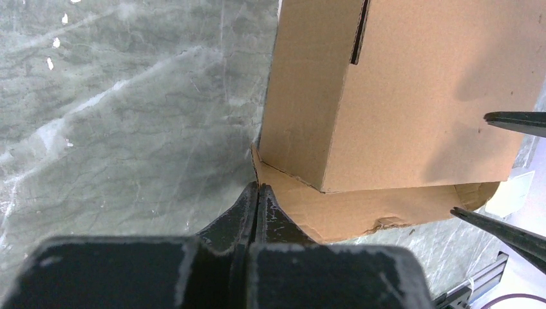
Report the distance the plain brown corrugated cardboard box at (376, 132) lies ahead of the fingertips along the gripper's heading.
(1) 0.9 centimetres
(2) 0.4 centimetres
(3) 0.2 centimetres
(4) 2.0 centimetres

(4) 2.0 centimetres

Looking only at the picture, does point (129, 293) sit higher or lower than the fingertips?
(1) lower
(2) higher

(1) lower

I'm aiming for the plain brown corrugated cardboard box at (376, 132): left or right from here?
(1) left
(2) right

(2) right

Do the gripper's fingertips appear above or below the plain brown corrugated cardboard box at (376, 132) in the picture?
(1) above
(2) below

(2) below

